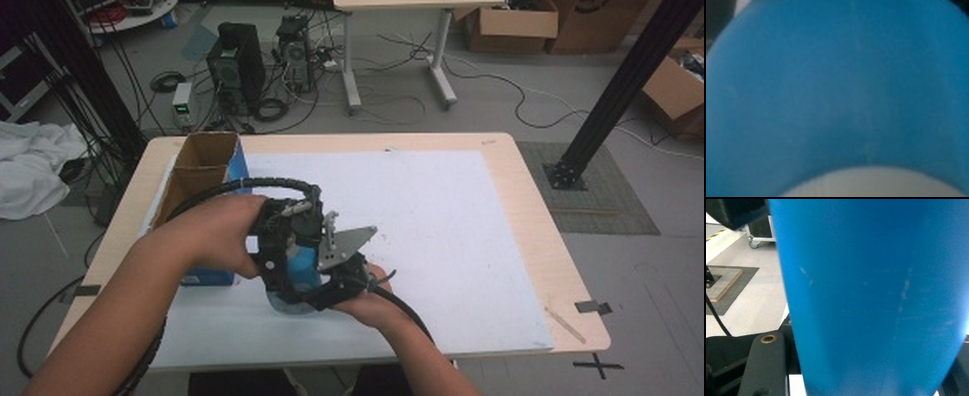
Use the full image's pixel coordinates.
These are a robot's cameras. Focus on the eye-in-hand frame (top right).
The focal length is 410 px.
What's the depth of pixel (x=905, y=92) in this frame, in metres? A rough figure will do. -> It's about 0.07 metres away.
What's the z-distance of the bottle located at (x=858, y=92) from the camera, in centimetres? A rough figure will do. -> The bottle located at (x=858, y=92) sits about 7 centimetres away.
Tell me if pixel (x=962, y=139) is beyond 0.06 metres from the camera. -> Yes.
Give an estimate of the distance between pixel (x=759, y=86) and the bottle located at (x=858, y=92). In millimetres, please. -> approx 17 millimetres
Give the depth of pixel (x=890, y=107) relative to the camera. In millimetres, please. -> Pixel (x=890, y=107) sits about 69 millimetres away.
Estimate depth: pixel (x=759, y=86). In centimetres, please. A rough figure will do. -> Pixel (x=759, y=86) sits about 7 centimetres away.
